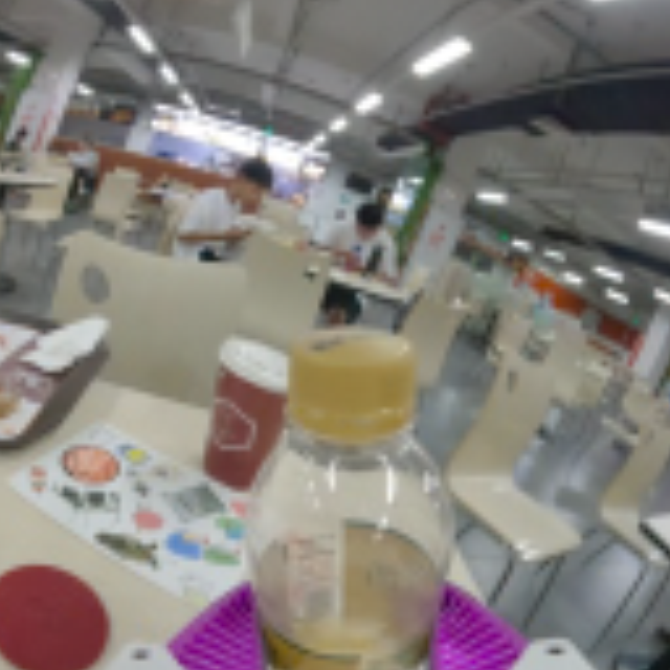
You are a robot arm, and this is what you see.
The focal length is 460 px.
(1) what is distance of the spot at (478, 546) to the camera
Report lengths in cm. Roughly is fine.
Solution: 184 cm
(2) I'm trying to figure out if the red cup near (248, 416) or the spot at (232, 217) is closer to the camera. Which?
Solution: The red cup near (248, 416)
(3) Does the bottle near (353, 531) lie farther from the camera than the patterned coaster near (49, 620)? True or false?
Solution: False
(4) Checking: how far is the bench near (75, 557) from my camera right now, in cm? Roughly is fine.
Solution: 26 cm
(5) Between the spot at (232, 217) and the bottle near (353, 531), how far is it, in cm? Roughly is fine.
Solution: 253 cm
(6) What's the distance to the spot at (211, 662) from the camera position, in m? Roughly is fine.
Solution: 0.08 m
